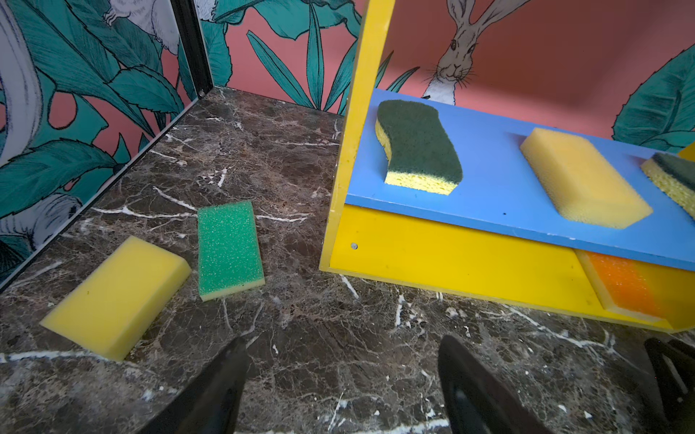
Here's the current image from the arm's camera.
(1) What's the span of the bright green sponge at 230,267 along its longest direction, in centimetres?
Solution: It comes to about 11.3 centimetres.
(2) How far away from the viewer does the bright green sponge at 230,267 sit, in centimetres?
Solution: I'd say 28.6 centimetres.
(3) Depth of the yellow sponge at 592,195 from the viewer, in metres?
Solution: That's 0.220 metres.
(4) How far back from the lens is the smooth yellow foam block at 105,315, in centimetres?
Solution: 22.9 centimetres or so.
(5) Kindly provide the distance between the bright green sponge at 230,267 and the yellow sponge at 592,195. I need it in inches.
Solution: 14.6 inches or so.
